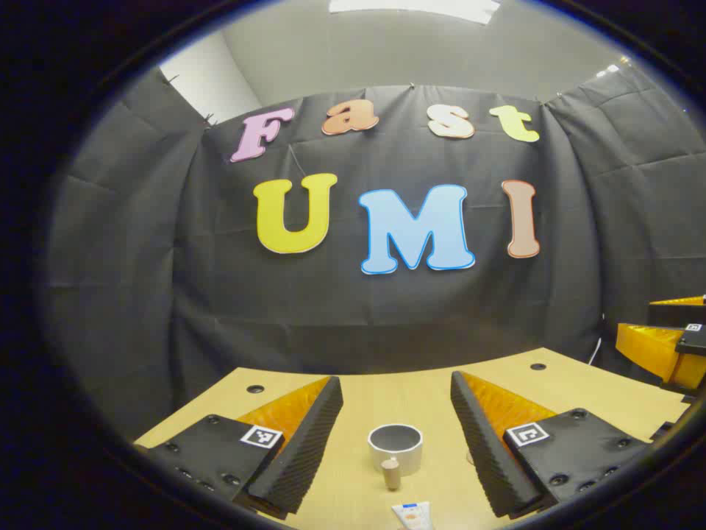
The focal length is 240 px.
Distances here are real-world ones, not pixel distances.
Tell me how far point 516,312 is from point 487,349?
0.570 feet

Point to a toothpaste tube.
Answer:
(413, 515)

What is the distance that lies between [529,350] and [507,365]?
0.522 ft

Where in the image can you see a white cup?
(395,445)

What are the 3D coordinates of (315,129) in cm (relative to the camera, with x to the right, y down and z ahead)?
(-17.5, -59.2, 77.6)

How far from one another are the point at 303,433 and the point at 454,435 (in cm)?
45.0

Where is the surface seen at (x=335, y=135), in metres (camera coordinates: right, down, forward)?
(-0.088, -0.544, 0.761)

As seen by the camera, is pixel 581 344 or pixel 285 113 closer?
pixel 581 344

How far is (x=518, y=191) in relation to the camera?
0.633 metres

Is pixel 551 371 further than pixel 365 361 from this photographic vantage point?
No

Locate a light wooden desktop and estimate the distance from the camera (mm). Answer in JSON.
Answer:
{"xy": [397, 394], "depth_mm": 537}

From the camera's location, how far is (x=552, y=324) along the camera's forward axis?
54.7 cm

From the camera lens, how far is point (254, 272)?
2.526 ft

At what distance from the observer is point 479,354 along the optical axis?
25.31 inches

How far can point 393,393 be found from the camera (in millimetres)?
543

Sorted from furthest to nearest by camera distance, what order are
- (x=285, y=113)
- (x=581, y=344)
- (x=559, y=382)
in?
(x=285, y=113) → (x=581, y=344) → (x=559, y=382)

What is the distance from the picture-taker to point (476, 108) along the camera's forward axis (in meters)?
0.686

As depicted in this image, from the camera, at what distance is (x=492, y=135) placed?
670mm

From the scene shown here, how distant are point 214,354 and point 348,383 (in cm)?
58.7

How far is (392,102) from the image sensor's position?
2.426 ft
